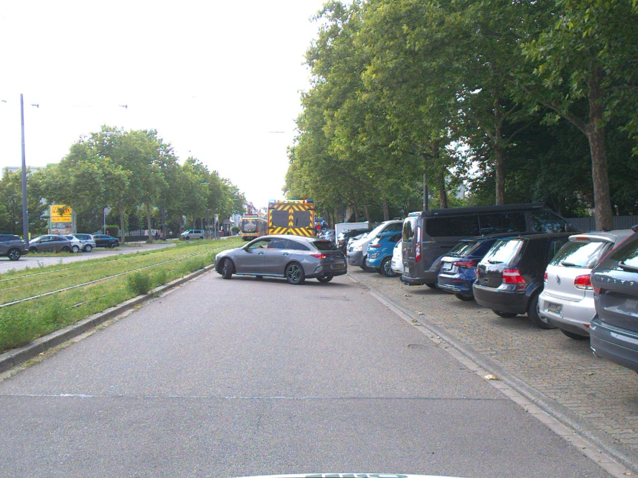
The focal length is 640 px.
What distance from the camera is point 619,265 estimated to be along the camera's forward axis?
19.0 ft

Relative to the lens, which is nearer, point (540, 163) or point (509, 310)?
point (509, 310)

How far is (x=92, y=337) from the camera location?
30.5ft

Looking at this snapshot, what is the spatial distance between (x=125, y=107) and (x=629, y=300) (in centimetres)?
1847

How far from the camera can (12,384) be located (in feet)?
21.4

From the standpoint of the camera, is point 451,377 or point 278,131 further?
point 278,131

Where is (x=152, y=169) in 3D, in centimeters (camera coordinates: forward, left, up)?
(7745, 2005, 799)

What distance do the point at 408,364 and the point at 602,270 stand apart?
2.61 meters

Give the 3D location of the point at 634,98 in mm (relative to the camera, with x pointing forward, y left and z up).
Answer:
(15870, -7799, 3328)

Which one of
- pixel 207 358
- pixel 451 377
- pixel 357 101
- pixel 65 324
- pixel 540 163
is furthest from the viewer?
pixel 540 163

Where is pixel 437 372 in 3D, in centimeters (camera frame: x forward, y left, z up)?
(735, -135, -145)

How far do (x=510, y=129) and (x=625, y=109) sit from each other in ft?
55.9

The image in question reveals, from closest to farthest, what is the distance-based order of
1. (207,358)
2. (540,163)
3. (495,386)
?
(495,386)
(207,358)
(540,163)

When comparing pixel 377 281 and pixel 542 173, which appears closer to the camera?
pixel 377 281

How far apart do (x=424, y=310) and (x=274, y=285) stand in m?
6.66

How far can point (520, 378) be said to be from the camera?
271 inches

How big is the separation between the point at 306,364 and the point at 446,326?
3.82m

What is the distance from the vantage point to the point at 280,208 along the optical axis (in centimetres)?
2964

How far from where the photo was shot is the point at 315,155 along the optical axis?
189ft

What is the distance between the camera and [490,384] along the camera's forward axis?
6.78 m

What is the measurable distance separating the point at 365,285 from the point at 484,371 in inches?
474

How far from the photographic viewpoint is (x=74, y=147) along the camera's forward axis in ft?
189

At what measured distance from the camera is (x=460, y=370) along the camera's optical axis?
7.50 meters
